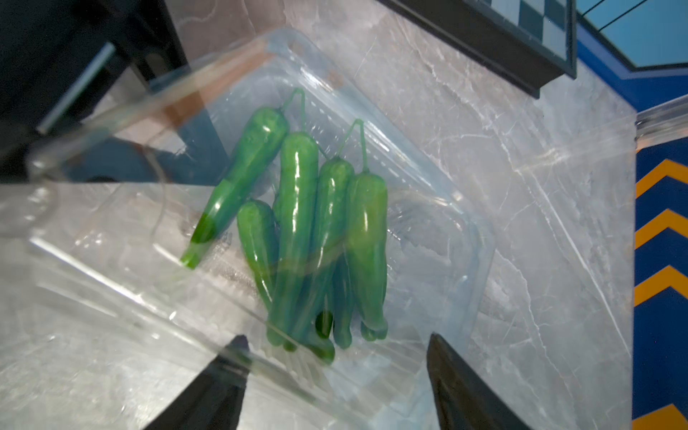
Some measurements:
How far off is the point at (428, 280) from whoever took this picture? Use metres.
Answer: 0.208 m
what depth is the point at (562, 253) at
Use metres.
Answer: 0.268 m
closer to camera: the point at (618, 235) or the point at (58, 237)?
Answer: the point at (58, 237)
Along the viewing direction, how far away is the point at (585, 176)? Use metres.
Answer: 0.304 m
